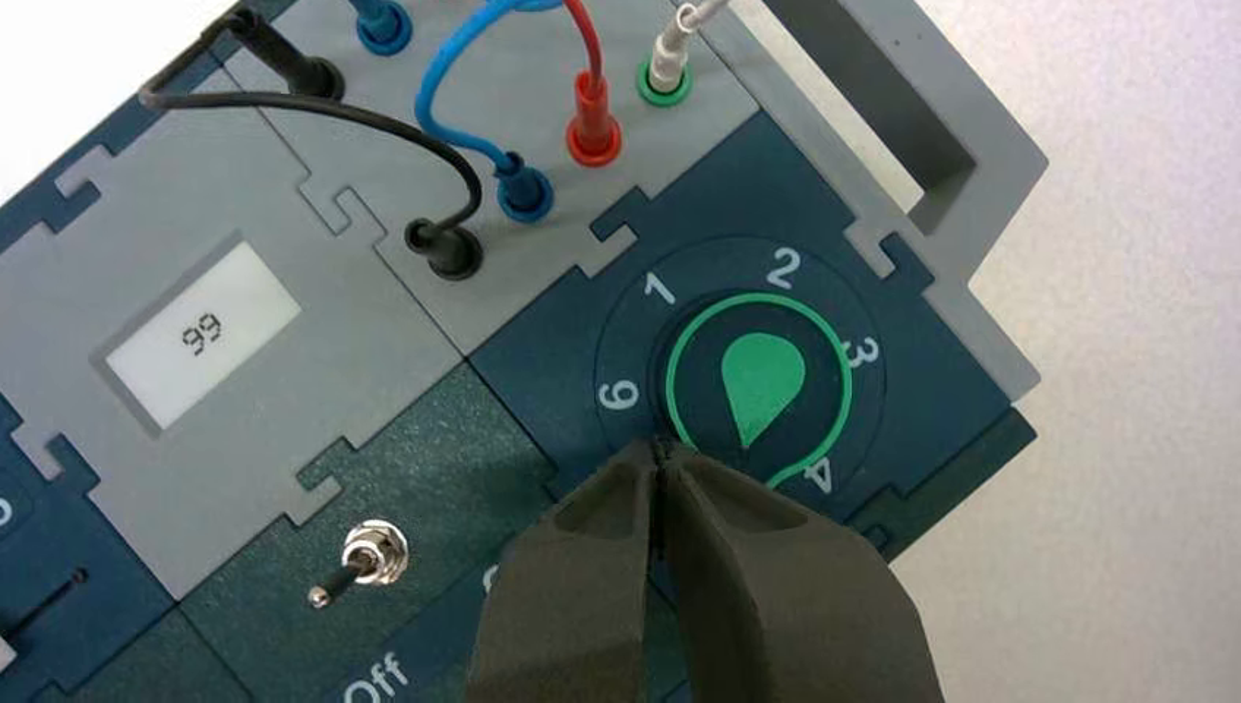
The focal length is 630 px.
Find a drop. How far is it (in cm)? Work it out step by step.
Location: (764, 377)
Edge pixels: (755, 333), (774, 419)
Size in the image = √((774 - 755)² + (419 - 333)²) = 88 px
Real size ≈ 1.9 cm
Distance = focal length × real size / size in the image = 630 × 1.9 / 88 = 13.6 cm
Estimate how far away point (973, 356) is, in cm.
14.6
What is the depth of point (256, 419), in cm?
14.9
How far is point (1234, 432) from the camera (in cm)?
22.8
